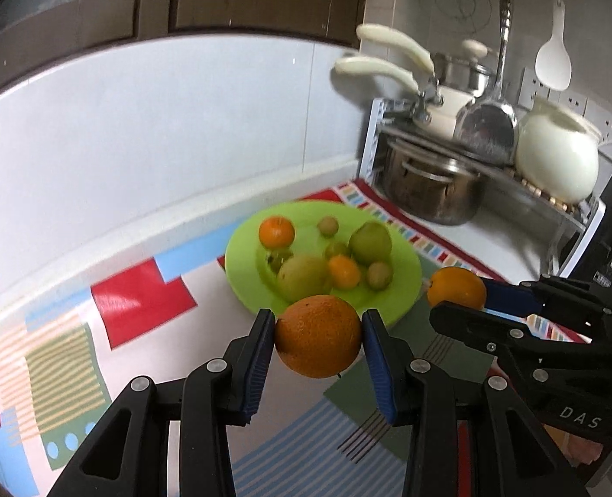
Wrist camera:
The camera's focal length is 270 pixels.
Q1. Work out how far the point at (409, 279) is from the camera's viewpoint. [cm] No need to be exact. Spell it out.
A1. twenty-seven centimetres

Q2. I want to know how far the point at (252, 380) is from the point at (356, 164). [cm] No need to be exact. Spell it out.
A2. forty-five centimetres

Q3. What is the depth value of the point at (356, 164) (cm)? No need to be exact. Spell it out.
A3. forty-six centimetres

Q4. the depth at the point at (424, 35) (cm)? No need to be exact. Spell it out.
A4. thirty-six centimetres

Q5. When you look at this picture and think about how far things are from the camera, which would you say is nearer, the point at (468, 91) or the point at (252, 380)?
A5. the point at (252, 380)

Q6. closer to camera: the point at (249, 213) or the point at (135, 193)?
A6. the point at (135, 193)

